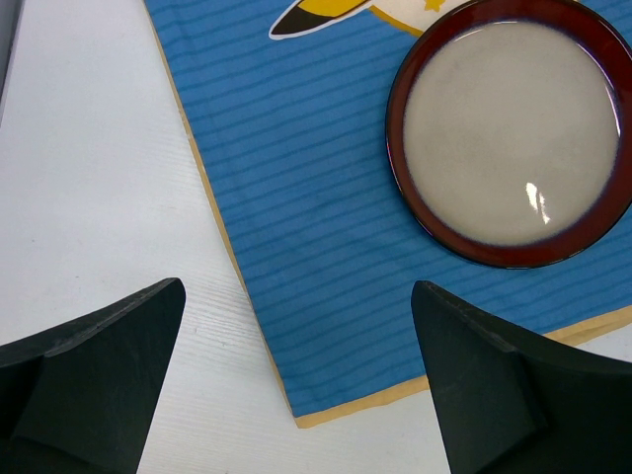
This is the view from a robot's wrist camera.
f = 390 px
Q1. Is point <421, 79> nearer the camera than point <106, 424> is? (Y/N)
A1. N

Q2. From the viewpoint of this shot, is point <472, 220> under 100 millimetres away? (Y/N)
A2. N

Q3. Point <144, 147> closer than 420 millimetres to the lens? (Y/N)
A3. Y

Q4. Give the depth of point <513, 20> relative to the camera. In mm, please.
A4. 292 millimetres

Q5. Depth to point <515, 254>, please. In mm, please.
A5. 296 millimetres

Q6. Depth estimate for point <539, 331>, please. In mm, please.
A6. 304 millimetres

